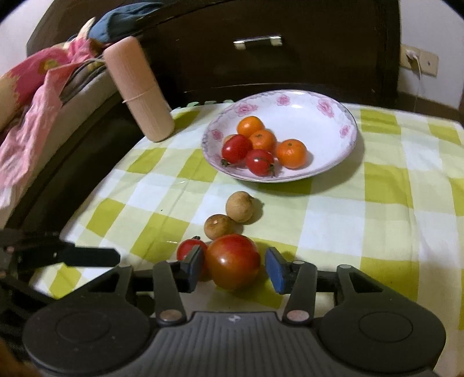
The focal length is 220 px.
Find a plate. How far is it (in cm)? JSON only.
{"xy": [308, 117], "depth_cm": 26.7}
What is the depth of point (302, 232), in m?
0.183
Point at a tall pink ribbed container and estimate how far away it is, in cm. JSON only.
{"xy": [128, 65], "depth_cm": 23.9}
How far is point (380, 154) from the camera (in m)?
0.206
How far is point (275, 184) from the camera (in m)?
0.225
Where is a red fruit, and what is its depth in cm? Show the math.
Pixel: (260, 161)
Opposite edges: (245, 162), (273, 162)
Size in pixels = 273 − 245 = 28 px
Actual size ≈ 2.8 cm
Distance from the camera = focal length × actual size ÷ size in pixels = 220 × 2.8 ÷ 28 = 22.0 cm
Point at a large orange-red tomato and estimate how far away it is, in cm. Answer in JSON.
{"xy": [232, 257], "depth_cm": 13.1}
